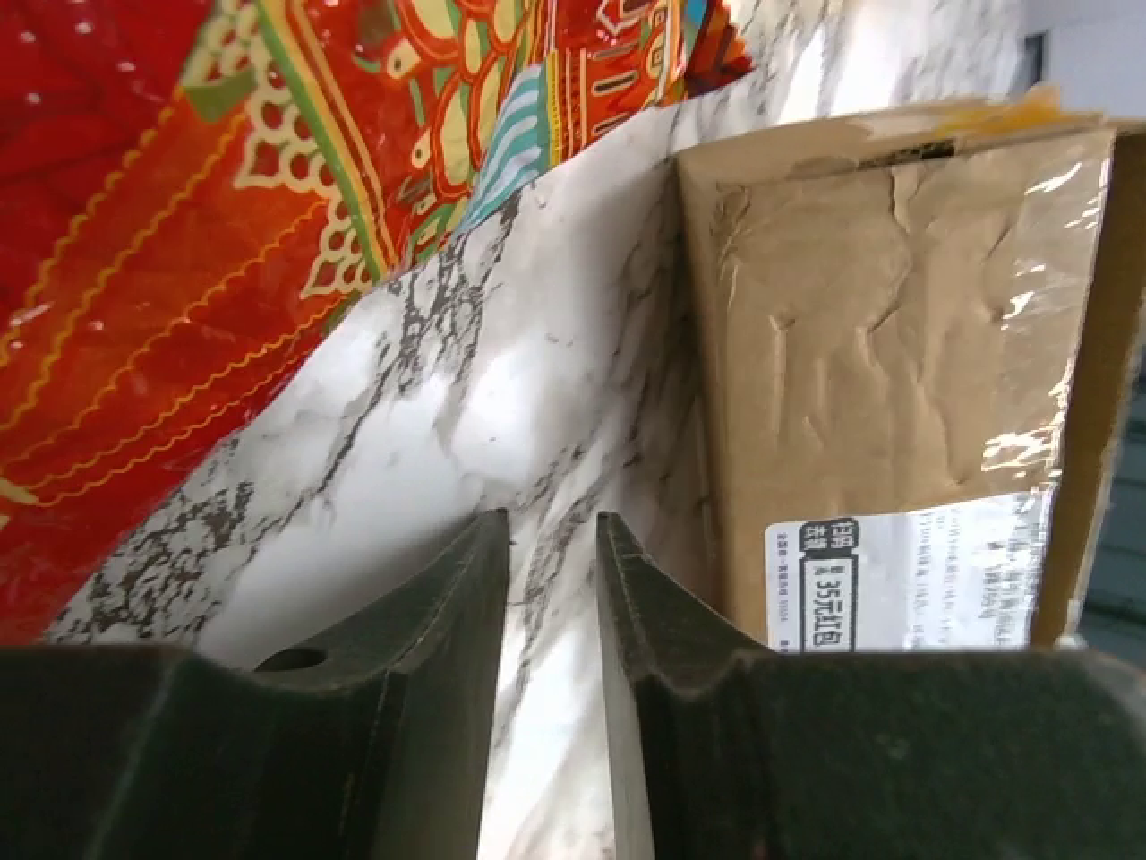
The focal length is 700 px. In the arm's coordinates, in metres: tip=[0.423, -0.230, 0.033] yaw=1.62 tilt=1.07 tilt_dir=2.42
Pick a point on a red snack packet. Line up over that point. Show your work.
Red snack packet: at (179, 215)
Going straight down, the gripper lands at: (507, 516)
Gap right in the picture: about -0.082 m
Gap up in the picture: about 0.054 m
Picture right, in the arm's axes = (cos(yaw), sin(yaw)) = (cos(1.62), sin(1.62)) = (-0.049, 0.999)
Picture up, in the arm's axes = (-sin(yaw), cos(yaw)) = (-0.999, -0.049)
Move = gap right * picture right + gap up * picture up = -0.082 * (-0.049, 0.999) + 0.054 * (-0.999, -0.049) = (-0.050, -0.085) m
Goal = tip + move = (0.423, -0.230) + (-0.050, -0.085) = (0.373, -0.315) m
Length of the move = sqrt((-0.050)^2 + (-0.085)^2) = 0.099 m
Lined up to begin with (within 0.02 m)? 0.099 >= 0.02, so no
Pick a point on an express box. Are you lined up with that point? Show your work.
Express box: at (876, 361)
Going straight down, the gripper lands at: (507, 516)
Gap right in the picture: about 0.049 m
Gap up in the picture: about 0.035 m
Picture right, in the arm's axes = (cos(yaw), sin(yaw)) = (cos(1.62), sin(1.62)) = (-0.049, 0.999)
Picture up, in the arm's axes = (-sin(yaw), cos(yaw)) = (-0.999, -0.049)
Move = gap right * picture right + gap up * picture up = 0.049 * (-0.049, 0.999) + 0.035 * (-0.999, -0.049) = (-0.037, 0.047) m
Goal = tip + move = (0.423, -0.230) + (-0.037, 0.047) = (0.386, -0.183) m
Length of the move = sqrt((-0.037)^2 + 0.047^2) = 0.060 m
Lined up (within 0.02 m)? 0.060 >= 0.02, so no
